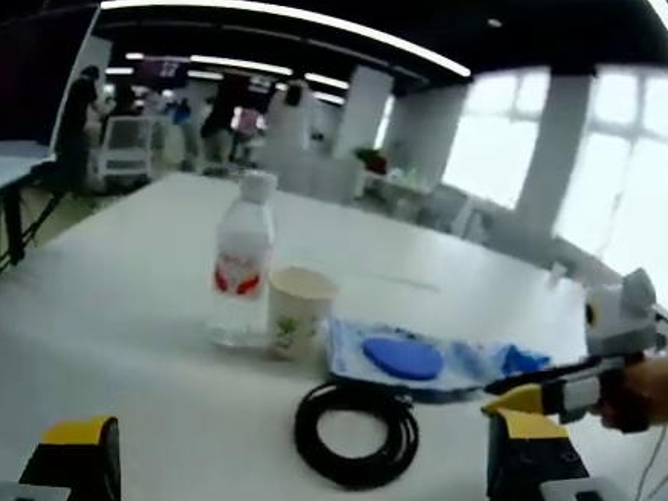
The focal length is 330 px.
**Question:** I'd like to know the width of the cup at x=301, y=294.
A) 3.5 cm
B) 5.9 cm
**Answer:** B

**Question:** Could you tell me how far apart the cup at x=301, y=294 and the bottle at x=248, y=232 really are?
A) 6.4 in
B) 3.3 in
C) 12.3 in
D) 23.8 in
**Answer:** B

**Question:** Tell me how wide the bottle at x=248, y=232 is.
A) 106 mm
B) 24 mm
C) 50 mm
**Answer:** C

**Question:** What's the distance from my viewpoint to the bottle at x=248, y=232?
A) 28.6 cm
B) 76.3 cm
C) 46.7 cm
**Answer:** A

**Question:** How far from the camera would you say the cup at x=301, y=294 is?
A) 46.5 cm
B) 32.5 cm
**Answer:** B

